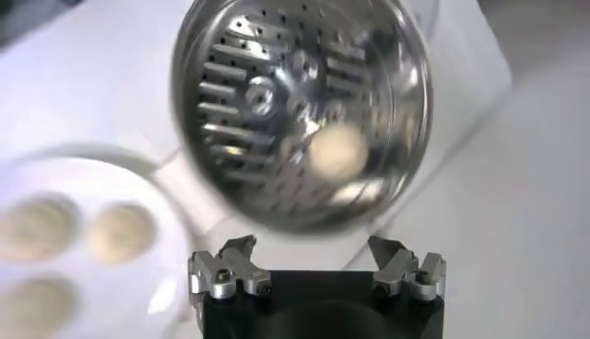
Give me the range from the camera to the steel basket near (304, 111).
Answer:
16.2 inches
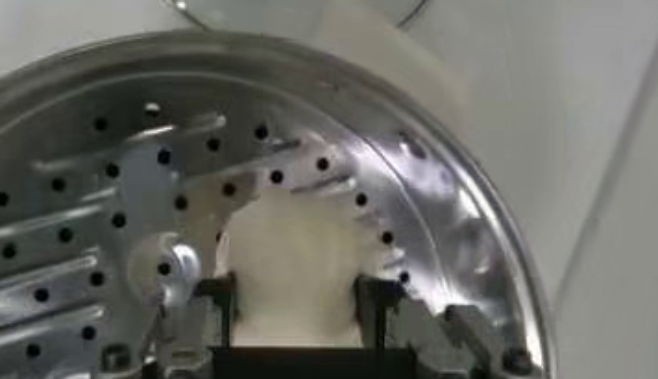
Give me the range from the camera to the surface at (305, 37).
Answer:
17.4 inches
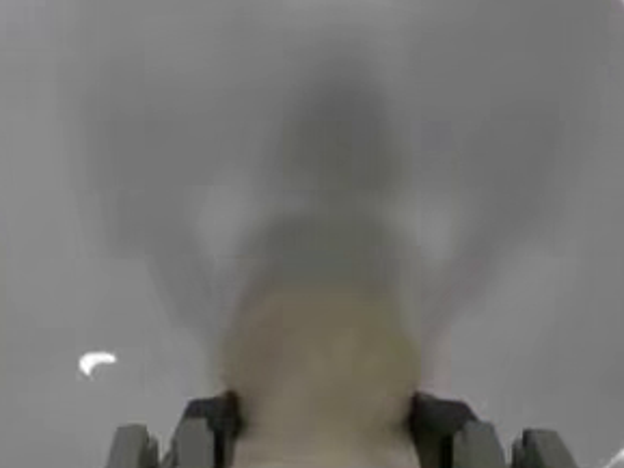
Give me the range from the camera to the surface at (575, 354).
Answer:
10.6 inches
